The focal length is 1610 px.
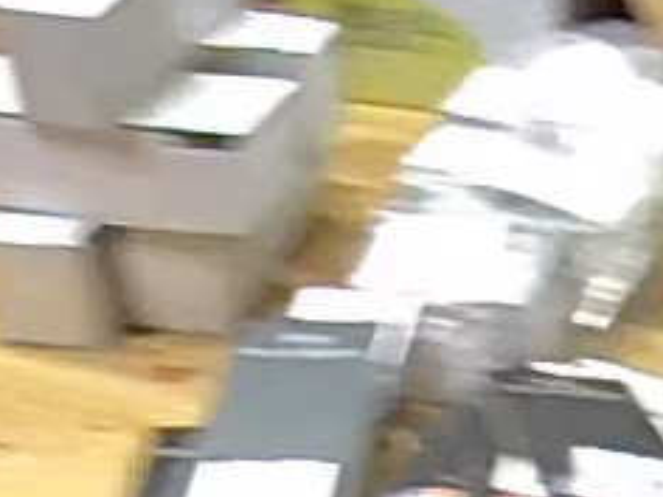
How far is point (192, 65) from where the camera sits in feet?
1.818

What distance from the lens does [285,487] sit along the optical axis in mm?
455

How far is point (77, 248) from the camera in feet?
1.823

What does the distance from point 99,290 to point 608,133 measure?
18.6 cm

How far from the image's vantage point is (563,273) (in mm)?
528

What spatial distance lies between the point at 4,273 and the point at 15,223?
0.069ft

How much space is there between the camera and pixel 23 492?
496mm

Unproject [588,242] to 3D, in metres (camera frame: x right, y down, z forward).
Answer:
(0.086, -0.002, 0.531)

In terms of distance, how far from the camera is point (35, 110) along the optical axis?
0.539 metres

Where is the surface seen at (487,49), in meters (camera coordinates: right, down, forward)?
(0.068, -0.087, 0.691)

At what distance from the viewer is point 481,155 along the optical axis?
0.553m

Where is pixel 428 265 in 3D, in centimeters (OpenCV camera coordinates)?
(3.2, 0.5, 51.9)

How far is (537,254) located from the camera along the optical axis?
51.9 centimetres

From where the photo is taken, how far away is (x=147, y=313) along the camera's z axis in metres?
0.564

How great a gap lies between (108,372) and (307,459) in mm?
116

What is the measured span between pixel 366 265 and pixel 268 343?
4.7 cm

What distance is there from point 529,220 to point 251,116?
9.8 cm
